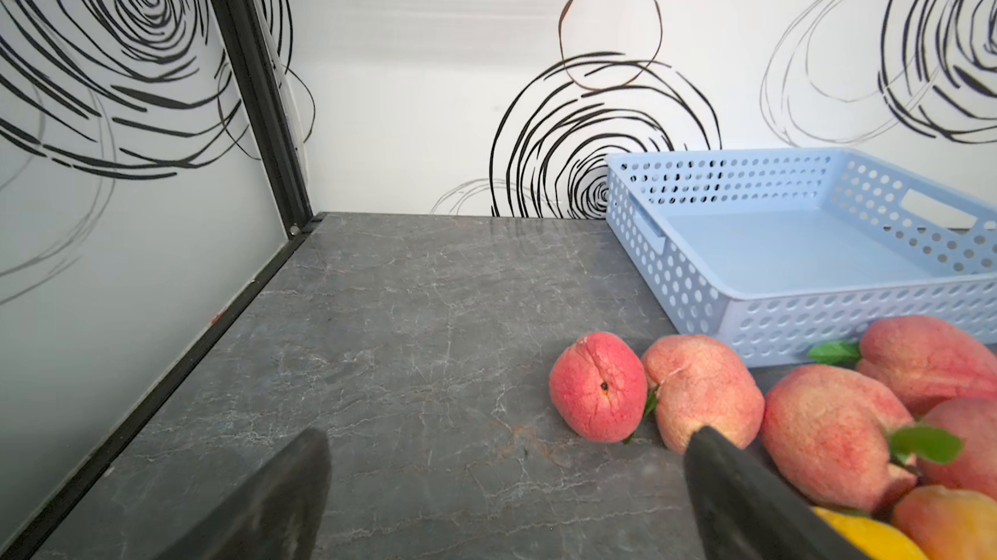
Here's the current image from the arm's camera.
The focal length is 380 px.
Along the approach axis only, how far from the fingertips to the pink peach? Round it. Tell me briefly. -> About 10 cm, forward only.
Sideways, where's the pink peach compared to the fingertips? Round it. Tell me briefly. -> 6 cm to the right.
